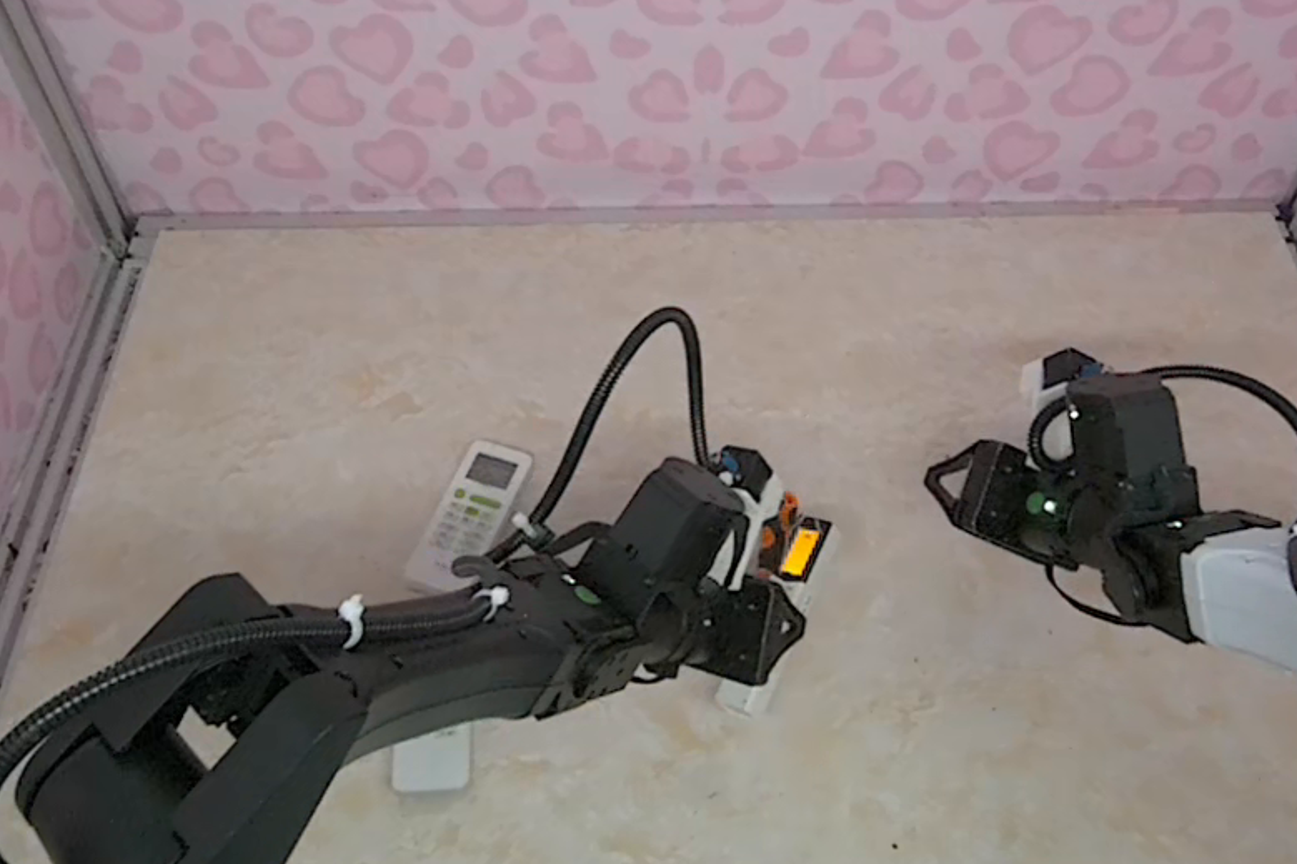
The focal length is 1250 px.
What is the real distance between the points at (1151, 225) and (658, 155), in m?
0.495
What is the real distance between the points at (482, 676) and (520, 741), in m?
0.335
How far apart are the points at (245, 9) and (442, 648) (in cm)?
71.1
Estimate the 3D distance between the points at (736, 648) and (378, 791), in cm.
28.0
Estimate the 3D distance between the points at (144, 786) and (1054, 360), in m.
0.654
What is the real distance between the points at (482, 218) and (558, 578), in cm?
62.0
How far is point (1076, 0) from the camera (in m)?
1.087
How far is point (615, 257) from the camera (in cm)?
120.3
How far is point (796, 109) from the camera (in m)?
1.171
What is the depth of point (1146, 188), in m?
1.262
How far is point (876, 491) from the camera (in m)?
1.030
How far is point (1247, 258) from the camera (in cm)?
121.5
